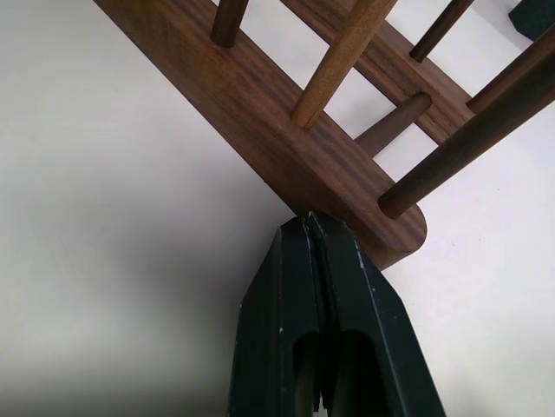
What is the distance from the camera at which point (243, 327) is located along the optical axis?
0.06 m

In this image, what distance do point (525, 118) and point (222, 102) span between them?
0.08m

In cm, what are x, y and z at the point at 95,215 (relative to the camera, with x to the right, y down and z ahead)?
(-4.6, 0.2, 8.8)

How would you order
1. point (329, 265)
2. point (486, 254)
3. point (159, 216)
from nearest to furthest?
point (329, 265) → point (159, 216) → point (486, 254)

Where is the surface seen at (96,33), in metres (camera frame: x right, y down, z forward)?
(-0.061, -0.061, 0.118)

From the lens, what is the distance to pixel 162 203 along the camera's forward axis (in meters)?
0.10

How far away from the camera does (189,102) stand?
12.0cm

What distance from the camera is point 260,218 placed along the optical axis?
0.336 feet

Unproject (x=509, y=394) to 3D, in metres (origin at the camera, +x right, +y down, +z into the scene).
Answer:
(0.071, 0.056, 0.101)

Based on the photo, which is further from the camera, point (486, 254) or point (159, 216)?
point (486, 254)

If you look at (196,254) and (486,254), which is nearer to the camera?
(196,254)

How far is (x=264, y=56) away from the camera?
11.3 cm

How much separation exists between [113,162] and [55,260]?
3.0cm

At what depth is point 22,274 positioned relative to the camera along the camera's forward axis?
7.7 centimetres

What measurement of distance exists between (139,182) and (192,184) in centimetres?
1.5

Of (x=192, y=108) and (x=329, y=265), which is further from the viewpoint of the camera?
(x=192, y=108)

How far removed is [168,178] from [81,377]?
2.09 inches

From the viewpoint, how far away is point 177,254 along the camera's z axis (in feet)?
0.29

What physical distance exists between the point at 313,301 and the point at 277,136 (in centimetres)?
5.5

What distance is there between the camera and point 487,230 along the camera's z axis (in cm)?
13.9

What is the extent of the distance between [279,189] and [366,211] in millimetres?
29

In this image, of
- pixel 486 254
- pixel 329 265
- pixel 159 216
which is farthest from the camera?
pixel 486 254

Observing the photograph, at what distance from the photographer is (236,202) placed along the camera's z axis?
0.335ft
